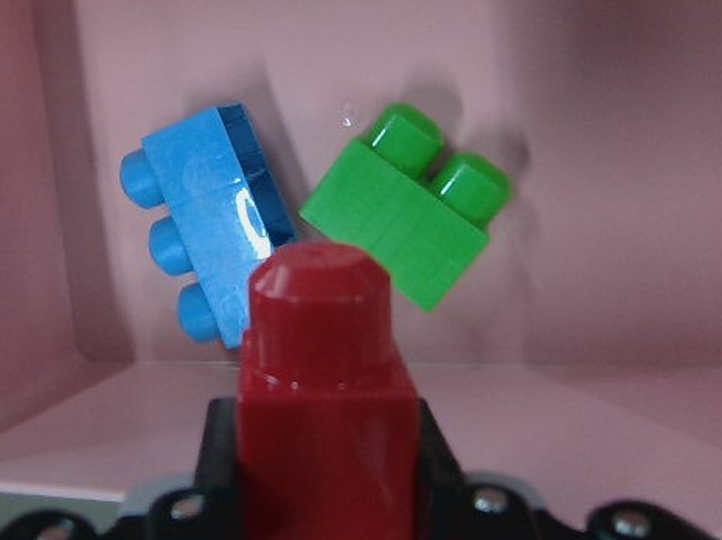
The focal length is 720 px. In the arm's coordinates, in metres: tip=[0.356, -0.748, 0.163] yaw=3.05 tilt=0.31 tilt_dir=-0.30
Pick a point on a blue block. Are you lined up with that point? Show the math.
Blue block: pixel (201, 166)
Spot straight below the gripper: (317, 441)
Offset right in the image ≈ -0.077 m
Offset up in the image ≈ 0.058 m
Image right, in the arm's axes = (cos(yaw), sin(yaw)) = (cos(3.05), sin(3.05)) = (-0.996, 0.091)
Image up, in the arm's axes = (-sin(yaw), cos(yaw)) = (-0.091, -0.996)
Move = offset right × image right + offset up × image up = -0.077 × (-0.996, 0.091) + 0.058 × (-0.091, -0.996) = (0.071, -0.065) m
Target = tip + move = (0.356, -0.748) + (0.071, -0.065) = (0.427, -0.813) m
Length of the move = √(0.071² + (-0.065)²) = 0.096 m
Lined up (within 0.02 m)? 0.096 ≥ 0.02, so no
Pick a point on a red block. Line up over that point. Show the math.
Red block: pixel (328, 405)
Spot straight below the gripper: (317, 441)
Offset right in the image ≈ 0.012 m
Offset up in the image ≈ 0.023 m
Image right, in the arm's axes = (cos(yaw), sin(yaw)) = (cos(3.05), sin(3.05)) = (-0.996, 0.091)
Image up, in the arm's axes = (-sin(yaw), cos(yaw)) = (-0.091, -0.996)
Move = offset right × image right + offset up × image up = 0.012 × (-0.996, 0.091) + 0.023 × (-0.091, -0.996) = (-0.014, -0.022) m
Target = tip + move = (0.356, -0.748) + (-0.014, -0.022) = (0.342, -0.770) m
Length of the move = √((-0.014)² + (-0.022)²) = 0.026 m
Lined up before the move (within 0.02 m)? 0.026 ≥ 0.02, so no
